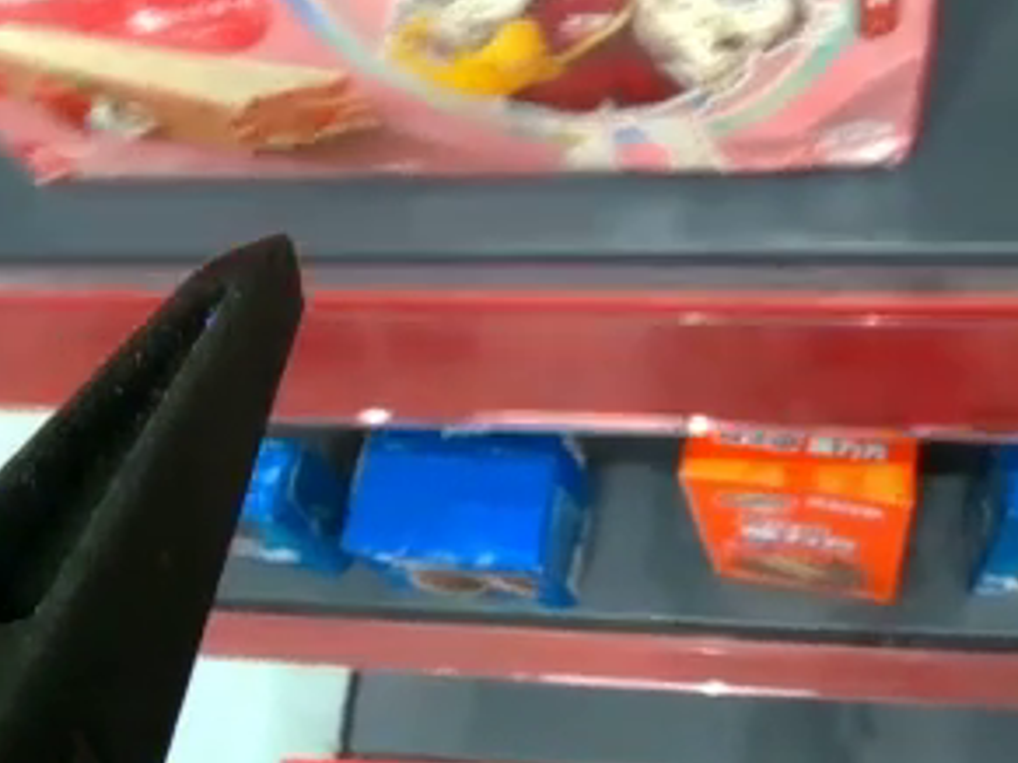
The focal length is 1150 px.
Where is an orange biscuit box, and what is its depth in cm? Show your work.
Pixel: (802, 495)
Endpoints: (692, 505), (912, 520)
Size in pixels = √((912 - 692)² + (520 - 505)²) = 221 px
True size ≈ 10.2 cm
Distance = focal length × true size / size in pixels = 1150 × 10.2 / 221 = 53.1 cm
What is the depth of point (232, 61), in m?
0.24
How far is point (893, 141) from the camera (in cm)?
25.8
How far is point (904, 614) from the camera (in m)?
0.65
